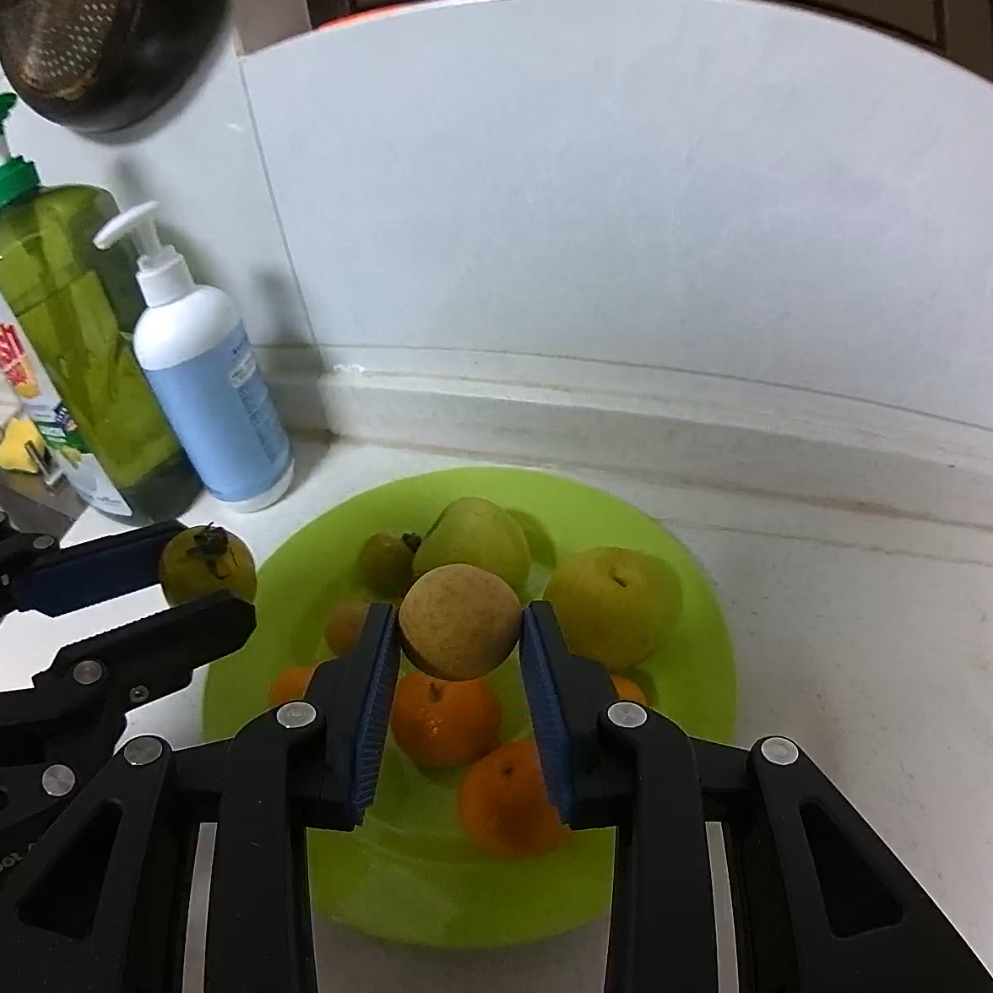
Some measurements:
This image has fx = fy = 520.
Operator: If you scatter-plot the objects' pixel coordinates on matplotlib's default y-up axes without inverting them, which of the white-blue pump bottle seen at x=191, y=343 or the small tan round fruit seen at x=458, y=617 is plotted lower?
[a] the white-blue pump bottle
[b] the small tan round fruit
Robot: [a]
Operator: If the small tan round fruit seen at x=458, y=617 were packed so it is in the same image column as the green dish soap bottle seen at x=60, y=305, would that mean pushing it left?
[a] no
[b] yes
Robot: [b]
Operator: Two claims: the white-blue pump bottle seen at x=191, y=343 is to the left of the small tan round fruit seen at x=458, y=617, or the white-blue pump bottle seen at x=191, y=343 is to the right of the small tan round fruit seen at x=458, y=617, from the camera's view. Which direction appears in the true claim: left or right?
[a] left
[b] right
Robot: [a]
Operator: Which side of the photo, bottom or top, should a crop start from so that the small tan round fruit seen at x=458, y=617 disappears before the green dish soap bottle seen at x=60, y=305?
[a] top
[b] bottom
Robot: [b]
